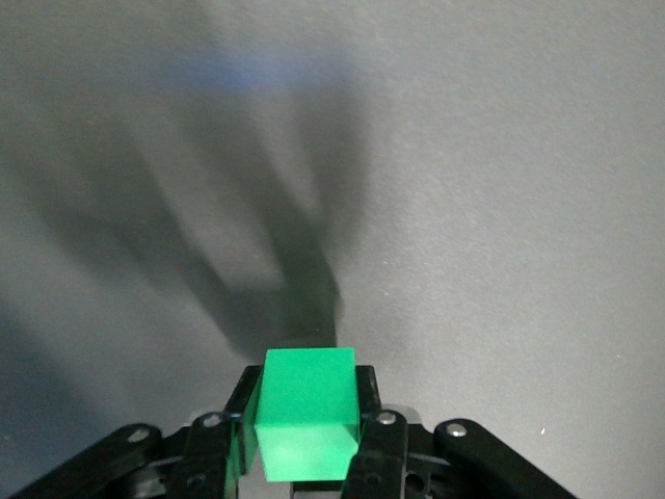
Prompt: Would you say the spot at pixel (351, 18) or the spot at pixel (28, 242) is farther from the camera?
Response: spot at pixel (28, 242)

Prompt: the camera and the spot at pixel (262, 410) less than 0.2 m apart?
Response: yes

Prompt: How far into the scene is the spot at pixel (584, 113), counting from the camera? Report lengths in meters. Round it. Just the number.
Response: 0.13

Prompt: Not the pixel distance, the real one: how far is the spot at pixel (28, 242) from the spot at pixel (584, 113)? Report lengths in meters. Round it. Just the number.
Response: 0.20

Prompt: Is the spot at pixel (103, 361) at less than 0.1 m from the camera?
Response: no

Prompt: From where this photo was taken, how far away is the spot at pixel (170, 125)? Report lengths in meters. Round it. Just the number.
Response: 0.13

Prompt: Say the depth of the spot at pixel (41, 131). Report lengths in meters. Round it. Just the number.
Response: 0.12

